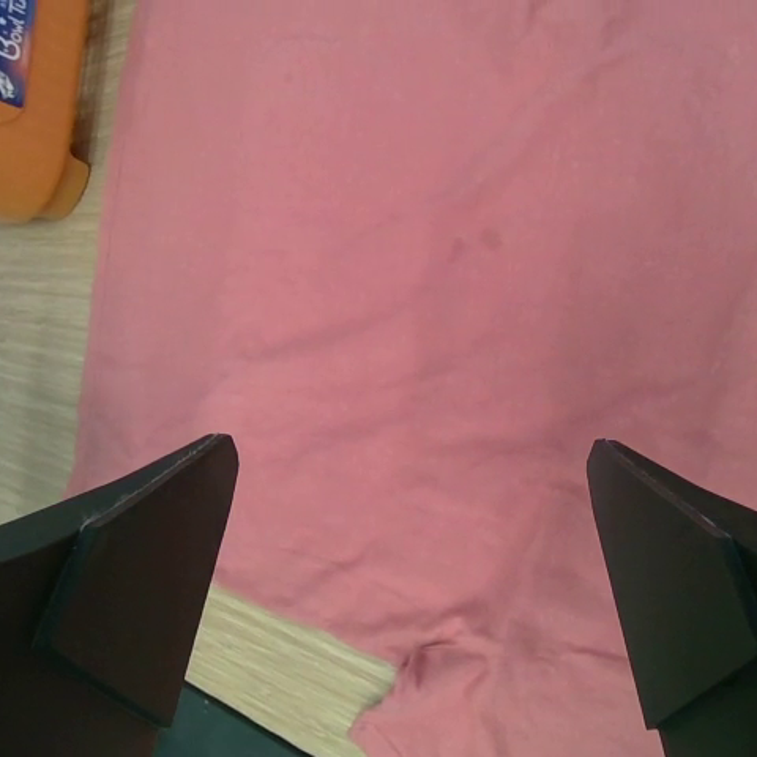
Distance from the jaw tips to the pink cloth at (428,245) along the approach axis? Use meters. About 0.202 metres.
lateral delta fingertips to the pink cloth
Use meters. Right: 0.007 metres.
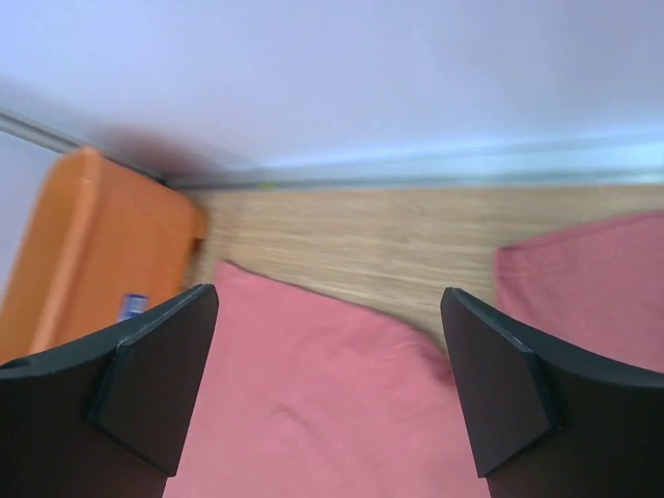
Distance from the jaw tips to the pink cloth at (326,402) along the approach axis? Use meters. About 0.052 metres.
lateral delta fingertips to the orange basket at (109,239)
Use meters. Left: 0.260 metres.
